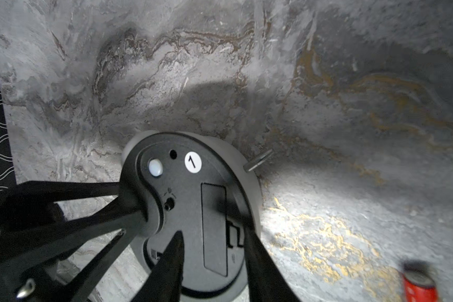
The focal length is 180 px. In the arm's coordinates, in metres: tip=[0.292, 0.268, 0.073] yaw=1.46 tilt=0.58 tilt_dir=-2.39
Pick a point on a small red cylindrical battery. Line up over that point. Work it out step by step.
Small red cylindrical battery: pixel (421, 291)
Going straight down, the gripper lands at: (229, 225)
Gap right in the image ≈ 0.104 m
Gap up in the image ≈ -0.030 m
Image right, in the arm's axes = (cos(yaw), sin(yaw)) = (cos(1.46), sin(1.46)) = (0.111, 0.994)
Image up, in the arm's axes = (-sin(yaw), cos(yaw)) = (-0.994, 0.111)
Move = gap right × image right + gap up × image up = 0.104 × (0.111, 0.994) + (-0.030) × (-0.994, 0.111) = (0.041, 0.100) m
New position = tip + move = (0.292, 0.268) + (0.041, 0.100) = (0.333, 0.368) m
Length of the move = √(0.041² + 0.100²) = 0.108 m
Already lined up (within 0.02 m)? 0.108 ≥ 0.02, so no
